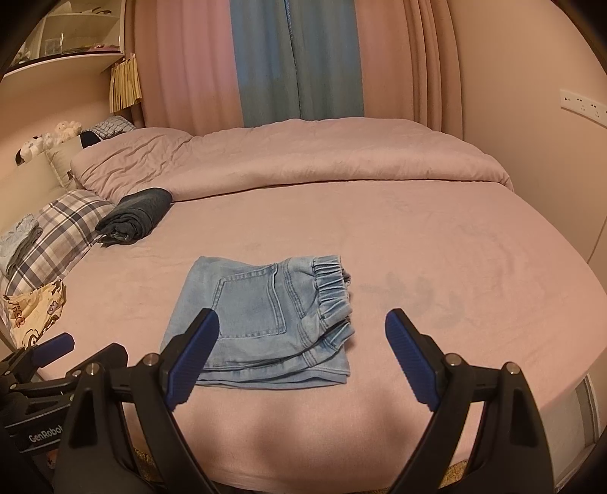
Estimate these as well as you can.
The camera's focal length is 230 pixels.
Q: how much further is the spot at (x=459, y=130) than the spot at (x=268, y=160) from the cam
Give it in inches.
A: 17.8
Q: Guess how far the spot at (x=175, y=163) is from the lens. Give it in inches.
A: 36.7
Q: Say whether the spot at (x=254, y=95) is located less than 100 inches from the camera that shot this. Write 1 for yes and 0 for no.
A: 1
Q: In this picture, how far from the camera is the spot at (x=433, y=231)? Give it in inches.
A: 16.3
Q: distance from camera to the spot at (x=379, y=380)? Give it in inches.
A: 8.1
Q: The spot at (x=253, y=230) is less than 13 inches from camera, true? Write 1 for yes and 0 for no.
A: 0
